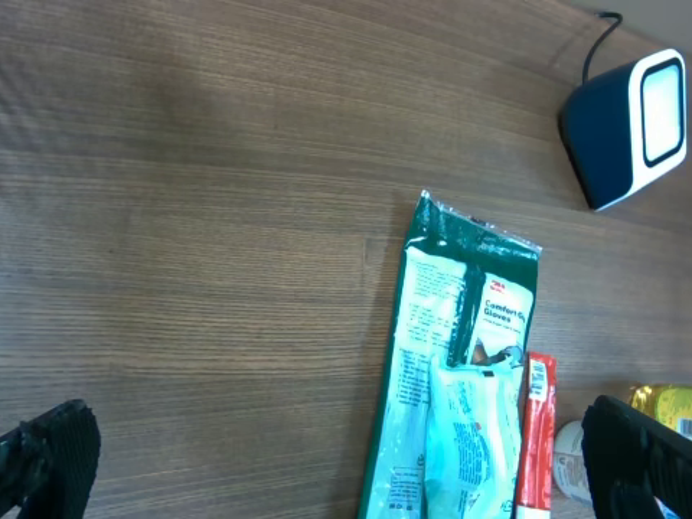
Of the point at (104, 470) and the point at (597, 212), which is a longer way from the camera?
The point at (597, 212).
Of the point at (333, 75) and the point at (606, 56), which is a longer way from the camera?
The point at (606, 56).
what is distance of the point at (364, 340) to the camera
13.4 inches.
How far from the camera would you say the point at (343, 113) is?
14.3 inches.
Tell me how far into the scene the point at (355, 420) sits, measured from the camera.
13.0 inches.
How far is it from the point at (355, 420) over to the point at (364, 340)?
2.2 inches.
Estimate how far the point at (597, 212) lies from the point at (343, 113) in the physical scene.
10.9 inches.
